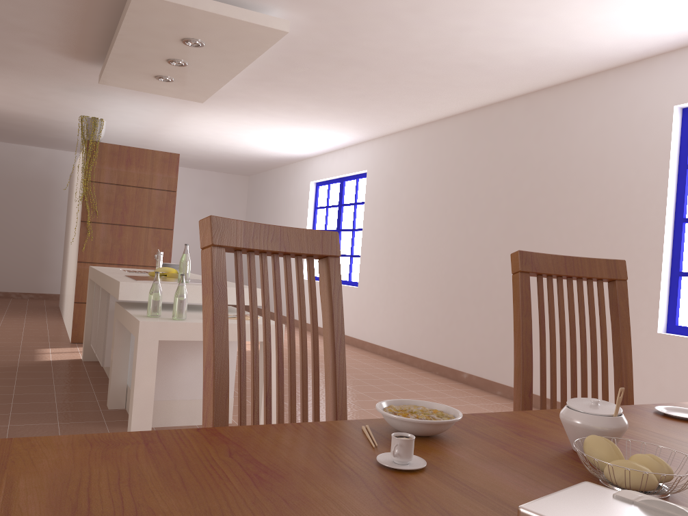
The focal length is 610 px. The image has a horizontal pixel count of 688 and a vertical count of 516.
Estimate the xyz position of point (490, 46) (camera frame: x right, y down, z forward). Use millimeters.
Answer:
(969, -1400, 4026)

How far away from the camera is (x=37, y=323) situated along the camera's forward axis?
23.5 feet

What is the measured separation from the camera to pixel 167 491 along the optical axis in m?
0.64

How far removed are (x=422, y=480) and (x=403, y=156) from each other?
6107mm

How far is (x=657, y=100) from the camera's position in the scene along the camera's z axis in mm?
3934

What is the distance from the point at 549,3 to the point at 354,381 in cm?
321

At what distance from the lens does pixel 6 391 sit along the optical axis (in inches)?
153

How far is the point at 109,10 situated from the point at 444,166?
10.9 feet

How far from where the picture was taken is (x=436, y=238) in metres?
5.99

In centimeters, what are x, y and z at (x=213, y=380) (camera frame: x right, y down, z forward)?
(-22, 21, 104)

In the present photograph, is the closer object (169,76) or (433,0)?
(433,0)

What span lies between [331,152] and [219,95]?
2737mm

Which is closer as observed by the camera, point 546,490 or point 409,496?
point 409,496

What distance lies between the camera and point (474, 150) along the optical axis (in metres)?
5.57

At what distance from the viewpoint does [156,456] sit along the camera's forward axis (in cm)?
75

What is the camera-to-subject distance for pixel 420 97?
534 cm

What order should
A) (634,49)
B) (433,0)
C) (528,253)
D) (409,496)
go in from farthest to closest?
1. (634,49)
2. (433,0)
3. (528,253)
4. (409,496)

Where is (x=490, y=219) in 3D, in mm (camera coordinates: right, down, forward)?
(1276, -338, 5303)

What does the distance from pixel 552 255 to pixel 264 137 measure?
6506mm

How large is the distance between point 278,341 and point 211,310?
173mm

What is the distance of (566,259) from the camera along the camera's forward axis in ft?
5.19

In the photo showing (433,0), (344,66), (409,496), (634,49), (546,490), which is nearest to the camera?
(409,496)

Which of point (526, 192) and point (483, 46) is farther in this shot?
point (526, 192)
